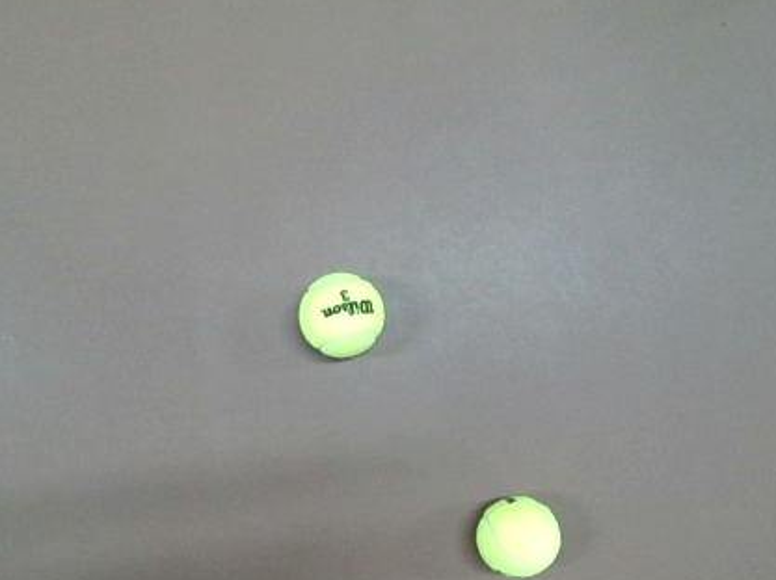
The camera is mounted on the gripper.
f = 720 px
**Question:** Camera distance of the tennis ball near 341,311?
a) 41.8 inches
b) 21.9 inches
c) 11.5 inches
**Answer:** b

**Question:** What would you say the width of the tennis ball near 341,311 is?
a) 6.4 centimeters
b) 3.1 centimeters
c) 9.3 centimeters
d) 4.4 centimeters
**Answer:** a

